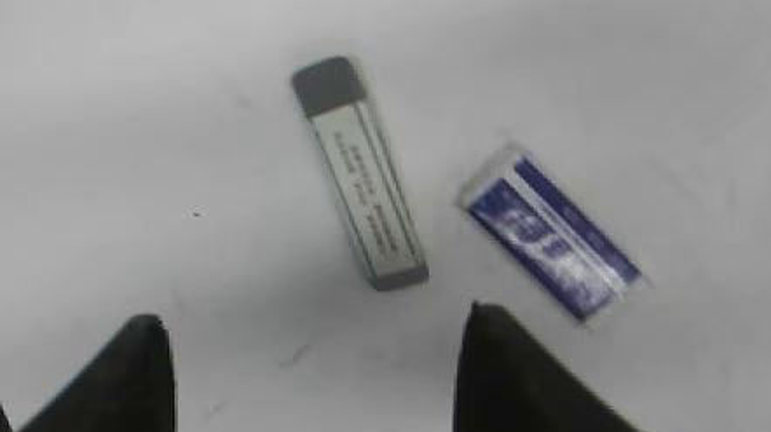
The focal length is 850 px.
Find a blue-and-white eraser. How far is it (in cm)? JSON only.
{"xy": [552, 236], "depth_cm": 21.4}
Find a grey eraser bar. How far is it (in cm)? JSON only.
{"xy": [360, 173], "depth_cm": 21.5}
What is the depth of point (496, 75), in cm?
21.3
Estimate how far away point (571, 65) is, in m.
0.210
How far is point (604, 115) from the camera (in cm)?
21.3
